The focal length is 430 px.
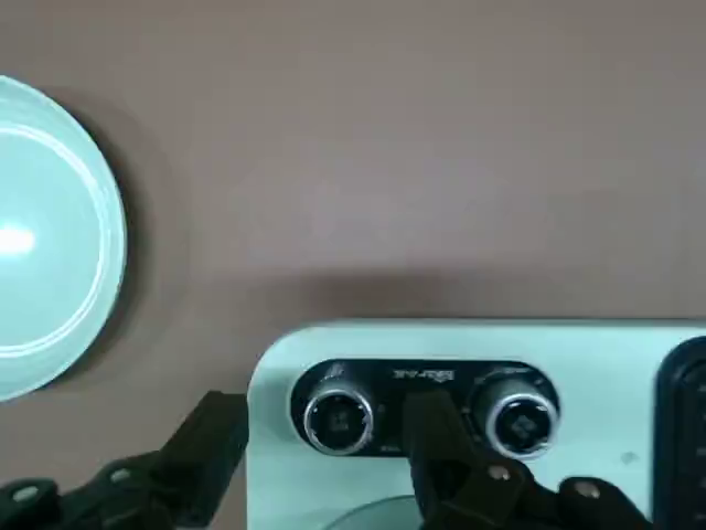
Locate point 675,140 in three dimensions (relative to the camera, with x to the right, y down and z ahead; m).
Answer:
(0.197, -0.080, 0.261)

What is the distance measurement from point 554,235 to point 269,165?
185mm

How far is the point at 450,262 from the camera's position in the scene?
0.269m

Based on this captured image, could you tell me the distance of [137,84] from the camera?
0.892 feet

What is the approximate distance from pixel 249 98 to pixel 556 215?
0.207 m

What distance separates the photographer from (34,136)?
0.891ft

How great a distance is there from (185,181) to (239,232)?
0.048 m

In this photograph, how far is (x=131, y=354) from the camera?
278 mm

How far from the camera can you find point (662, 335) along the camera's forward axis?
0.704 ft

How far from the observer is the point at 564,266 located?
26.6 centimetres

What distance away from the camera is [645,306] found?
0.265m

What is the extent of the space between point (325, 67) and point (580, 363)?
0.226 meters

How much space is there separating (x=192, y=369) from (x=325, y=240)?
0.397 ft

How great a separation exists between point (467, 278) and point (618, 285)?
95 millimetres

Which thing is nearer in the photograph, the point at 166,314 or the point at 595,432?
the point at 595,432

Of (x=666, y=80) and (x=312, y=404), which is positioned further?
(x=666, y=80)

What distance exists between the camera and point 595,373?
0.215 meters

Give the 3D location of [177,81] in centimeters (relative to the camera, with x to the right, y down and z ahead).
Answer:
(-11.5, -12.1, 27.1)

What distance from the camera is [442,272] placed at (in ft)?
0.883

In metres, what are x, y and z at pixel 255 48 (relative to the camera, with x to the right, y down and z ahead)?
(-0.064, -0.140, 0.268)

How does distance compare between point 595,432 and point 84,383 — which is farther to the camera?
point 84,383
